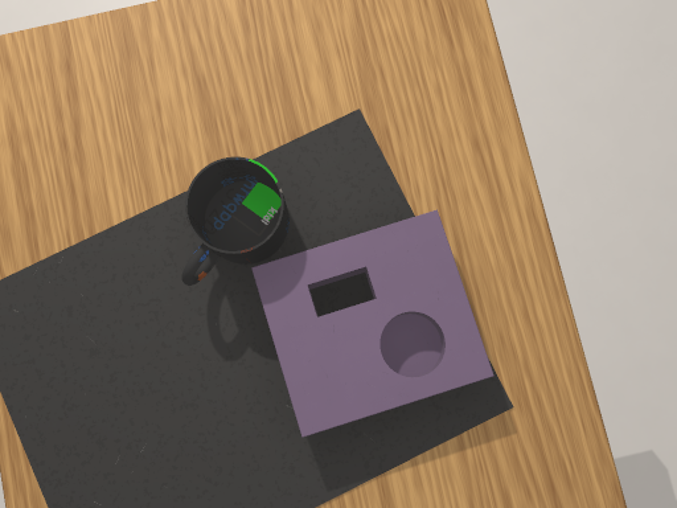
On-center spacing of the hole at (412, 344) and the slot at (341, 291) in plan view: 0.071 metres
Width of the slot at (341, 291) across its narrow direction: 0.028 metres
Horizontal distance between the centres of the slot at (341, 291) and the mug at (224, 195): 0.107 metres
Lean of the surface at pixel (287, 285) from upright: 90 deg
